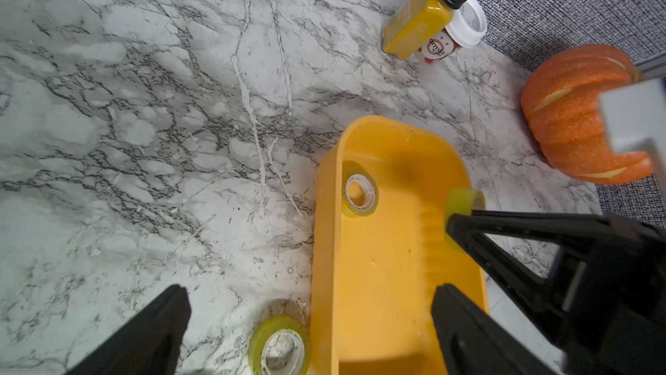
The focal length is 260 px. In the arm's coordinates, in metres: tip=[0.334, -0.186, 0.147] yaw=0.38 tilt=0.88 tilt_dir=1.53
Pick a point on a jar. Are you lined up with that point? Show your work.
Jar: at (465, 30)
Spot straight below the gripper: (234, 264)
Offset right in the picture: about 0.243 m
Offset up in the picture: about 0.247 m
Picture right, in the arm's axes = (cos(yaw), sin(yaw)) = (cos(0.38), sin(0.38)) = (0.929, 0.371)
Picture up, in the arm's axes = (-sin(yaw), cos(yaw)) = (-0.371, 0.929)
Move = offset right * picture right + offset up * picture up = 0.243 * (0.929, 0.371) + 0.247 * (-0.371, 0.929) = (0.134, 0.320) m
Goal = tip + move = (0.334, -0.186) + (0.134, 0.320) = (0.468, 0.134) m
Distance to move = sqrt(0.134^2 + 0.320^2) = 0.347 m
Lined up (within 0.02 m)? 0.347 >= 0.02, so no
